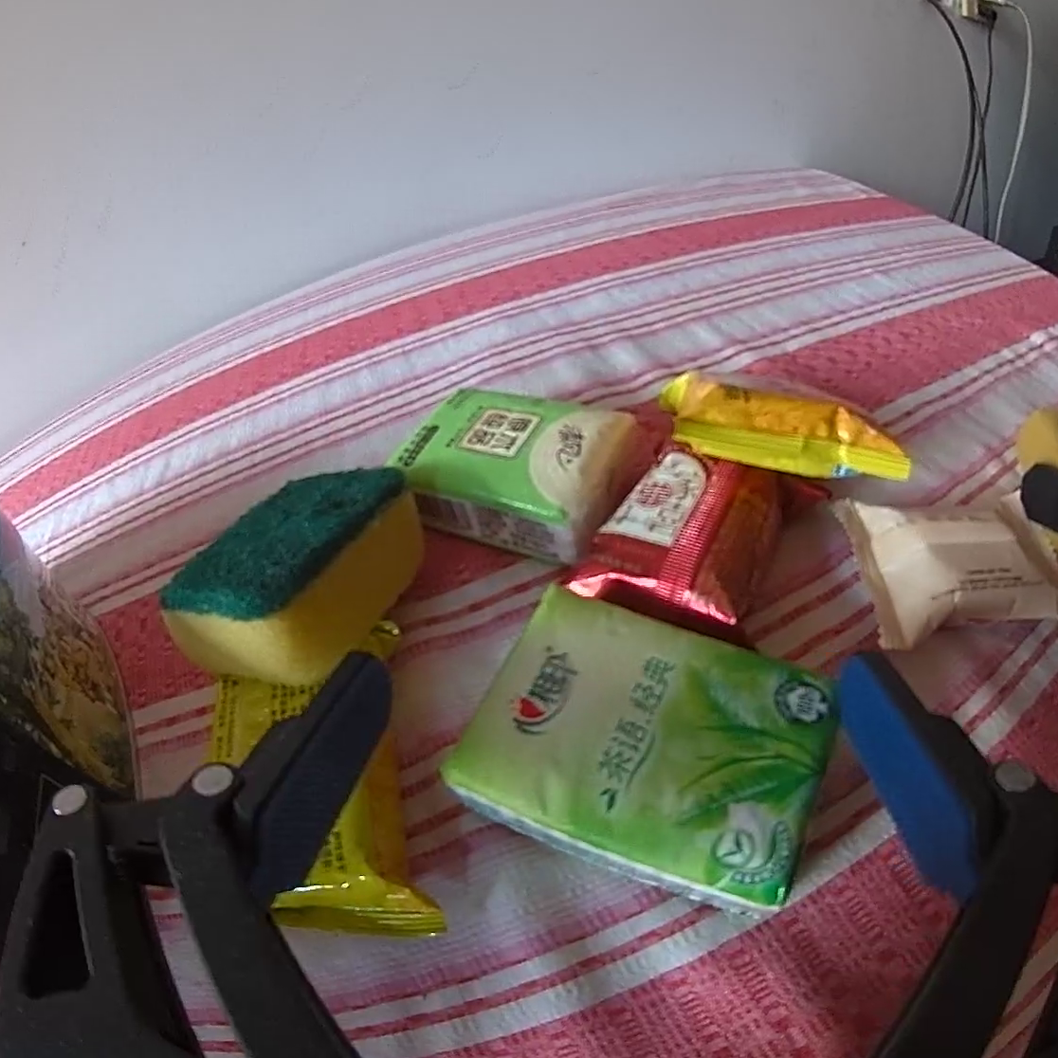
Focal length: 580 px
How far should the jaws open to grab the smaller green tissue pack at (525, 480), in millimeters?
49
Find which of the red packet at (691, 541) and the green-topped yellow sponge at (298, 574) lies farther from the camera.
red packet
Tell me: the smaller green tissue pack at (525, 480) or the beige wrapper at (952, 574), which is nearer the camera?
beige wrapper
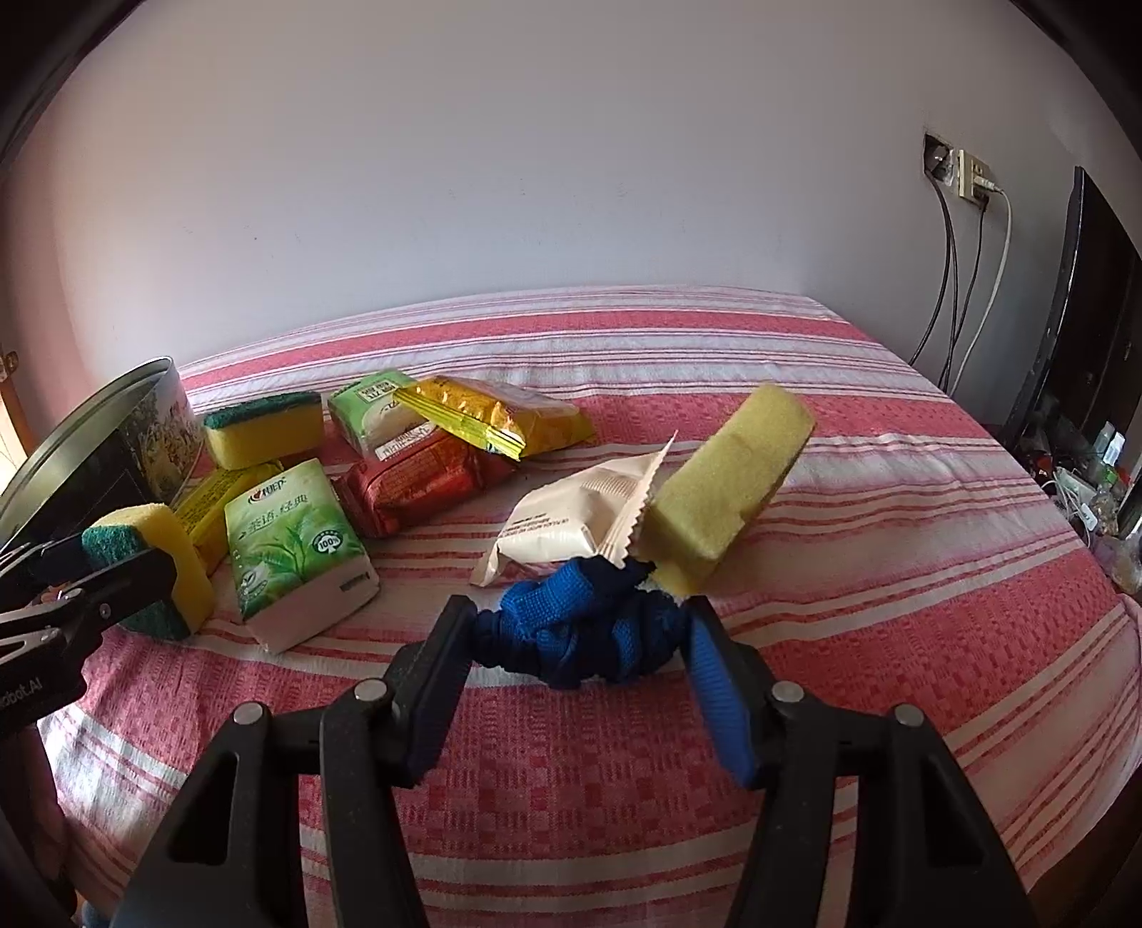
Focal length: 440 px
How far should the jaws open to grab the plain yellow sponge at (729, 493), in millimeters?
25
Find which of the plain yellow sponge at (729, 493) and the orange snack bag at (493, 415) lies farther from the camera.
orange snack bag
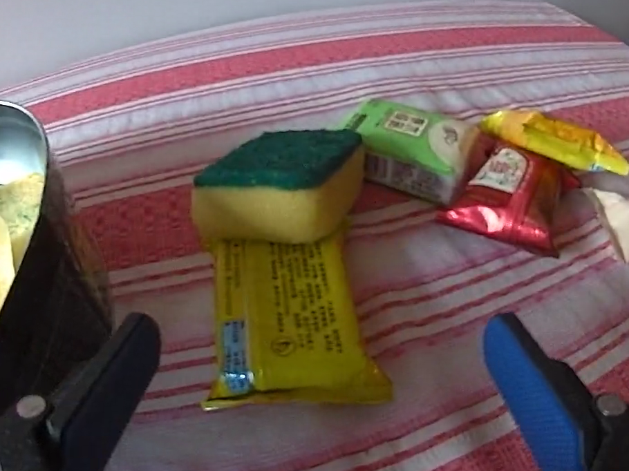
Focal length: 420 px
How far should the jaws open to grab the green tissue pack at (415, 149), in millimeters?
66
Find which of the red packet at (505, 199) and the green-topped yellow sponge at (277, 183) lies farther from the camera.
red packet
